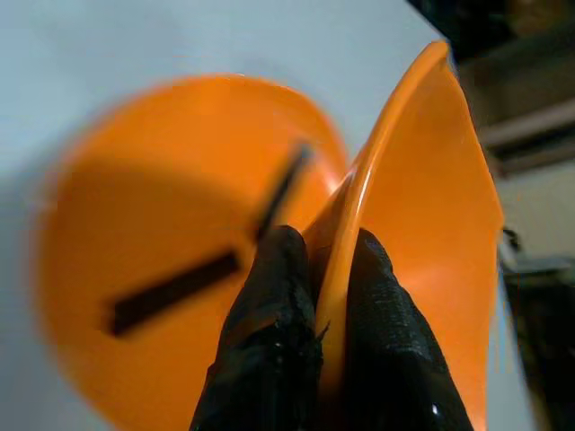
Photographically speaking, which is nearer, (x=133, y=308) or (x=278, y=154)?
(x=133, y=308)

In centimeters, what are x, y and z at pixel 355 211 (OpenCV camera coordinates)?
(1.3, 0.0, 6.9)

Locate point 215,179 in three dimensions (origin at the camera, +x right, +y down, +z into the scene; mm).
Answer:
(-38, -18, 194)

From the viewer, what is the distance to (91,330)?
0.442ft

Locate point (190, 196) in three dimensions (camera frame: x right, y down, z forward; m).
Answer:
(-0.048, -0.008, 0.182)

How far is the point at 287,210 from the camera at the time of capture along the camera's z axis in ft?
0.742

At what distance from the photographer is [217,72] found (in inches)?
8.50

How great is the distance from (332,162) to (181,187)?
0.118m

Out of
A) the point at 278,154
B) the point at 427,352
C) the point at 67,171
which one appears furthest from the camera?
the point at 278,154

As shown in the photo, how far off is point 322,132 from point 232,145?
7.3 centimetres

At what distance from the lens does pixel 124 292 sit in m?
0.149

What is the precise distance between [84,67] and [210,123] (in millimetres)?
62

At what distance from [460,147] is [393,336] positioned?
11.5 cm

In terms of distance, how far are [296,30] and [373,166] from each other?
257mm

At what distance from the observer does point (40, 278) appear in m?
0.126

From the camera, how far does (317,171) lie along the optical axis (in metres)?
0.250

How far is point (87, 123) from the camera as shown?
0.155 meters

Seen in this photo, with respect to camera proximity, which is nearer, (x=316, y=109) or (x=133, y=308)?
(x=133, y=308)

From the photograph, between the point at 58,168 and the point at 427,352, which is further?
the point at 58,168

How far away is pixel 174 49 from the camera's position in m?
0.199

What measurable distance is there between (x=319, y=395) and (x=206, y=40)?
21.2 centimetres

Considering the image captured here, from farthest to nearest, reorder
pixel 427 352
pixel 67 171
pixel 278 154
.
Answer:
pixel 278 154 > pixel 67 171 > pixel 427 352

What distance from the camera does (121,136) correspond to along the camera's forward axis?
0.159 m
